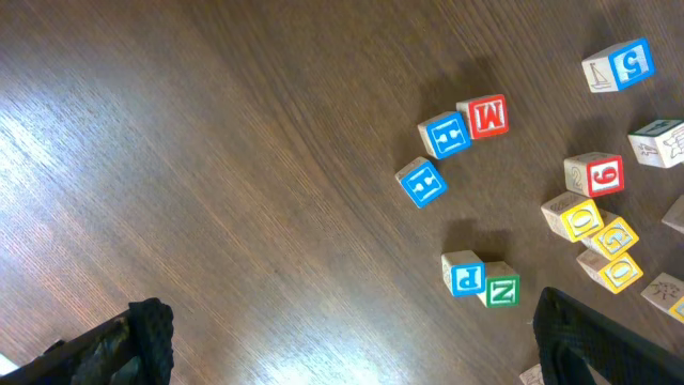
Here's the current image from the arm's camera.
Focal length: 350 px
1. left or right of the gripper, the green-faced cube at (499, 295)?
right
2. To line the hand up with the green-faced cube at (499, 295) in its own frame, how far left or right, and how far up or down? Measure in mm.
143 mm right, then 150 mm down
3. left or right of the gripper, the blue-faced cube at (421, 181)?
right
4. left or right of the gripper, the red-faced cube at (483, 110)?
right
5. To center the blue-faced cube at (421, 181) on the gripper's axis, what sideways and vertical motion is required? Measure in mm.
66 mm right, then 46 mm down
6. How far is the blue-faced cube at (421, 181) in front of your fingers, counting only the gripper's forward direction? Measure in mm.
194 mm
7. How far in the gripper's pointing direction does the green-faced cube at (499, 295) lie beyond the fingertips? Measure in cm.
17.1 cm
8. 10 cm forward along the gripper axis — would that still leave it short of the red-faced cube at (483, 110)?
yes
